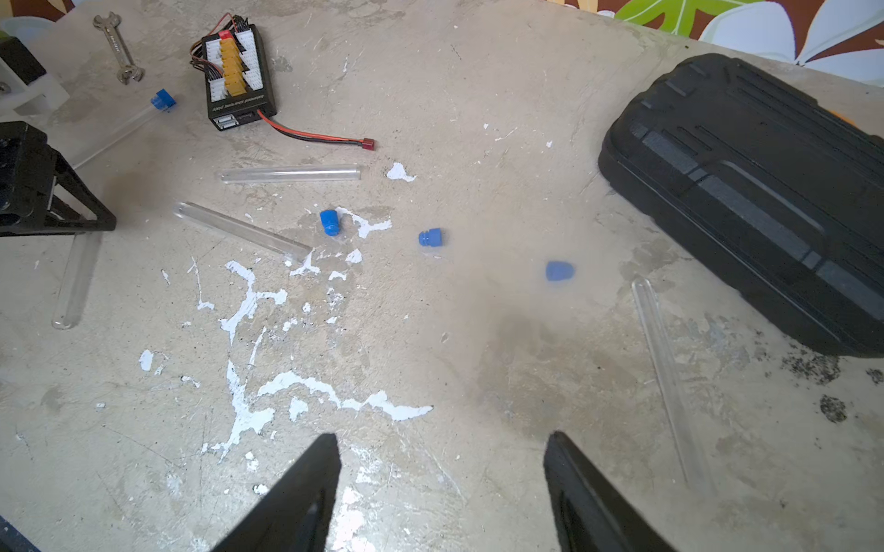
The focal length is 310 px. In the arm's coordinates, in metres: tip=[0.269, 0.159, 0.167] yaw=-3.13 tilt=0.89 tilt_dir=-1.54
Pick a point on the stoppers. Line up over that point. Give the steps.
Stoppers: pixel (329, 222)
Going straight down, the gripper lands at: (447, 437)
Gap right in the image ~ -0.110 m
Gap up in the image ~ 0.170 m
Image right, in the arm's axes = (cos(yaw), sin(yaw)) = (cos(-3.13), sin(-3.13)) = (-1.000, -0.012)
Image up, in the arm's axes = (-sin(yaw), cos(yaw)) = (0.012, -1.000)
Move = gap right * image right + gap up * image up = -0.110 * (-1.000, -0.012) + 0.170 * (0.012, -1.000) = (0.112, -0.169) m
Goal = tip + move = (0.269, 0.159) + (0.112, -0.169) = (0.381, -0.010) m
Length of the move = sqrt(0.112**2 + (-0.169)**2) = 0.203 m
Lined up before moving (within 0.02 m)? 0.203 >= 0.02, so no
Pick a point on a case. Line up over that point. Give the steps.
Case: pixel (747, 192)
Going straight down, the gripper lands at: (447, 437)
Gap right in the image ~ 0.222 m
Gap up in the image ~ 0.154 m
Image right, in the arm's axes = (cos(yaw), sin(yaw)) = (cos(-3.13), sin(-3.13)) = (-1.000, -0.012)
Image up, in the arm's axes = (-sin(yaw), cos(yaw)) = (0.012, -1.000)
Move = gap right * image right + gap up * image up = 0.222 * (-1.000, -0.012) + 0.154 * (0.012, -1.000) = (-0.220, -0.157) m
Goal = tip + move = (0.269, 0.159) + (-0.220, -0.157) = (0.049, 0.002) m
Length of the move = sqrt((-0.220)**2 + (-0.157)**2) = 0.270 m
Lined up before moving (within 0.02 m)? 0.270 >= 0.02, so no
